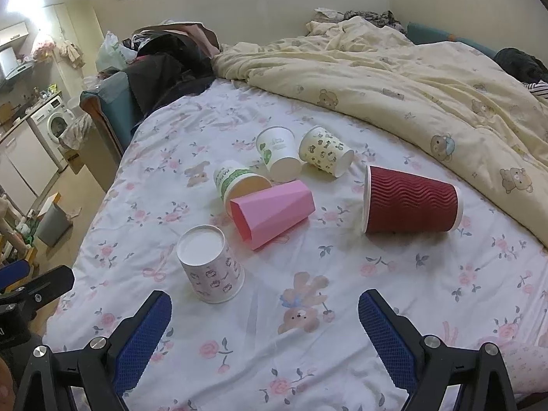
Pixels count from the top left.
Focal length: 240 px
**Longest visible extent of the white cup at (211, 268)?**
I'd guess 0.093 metres.

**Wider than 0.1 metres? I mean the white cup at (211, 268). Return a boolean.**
false

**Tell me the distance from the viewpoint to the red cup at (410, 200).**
Approximately 0.233 metres.

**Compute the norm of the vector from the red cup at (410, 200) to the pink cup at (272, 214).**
Roughly 0.163 metres in a straight line.

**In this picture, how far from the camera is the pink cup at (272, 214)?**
0.279 metres.

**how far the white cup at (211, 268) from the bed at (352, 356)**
Somewhere around 0.165 metres.

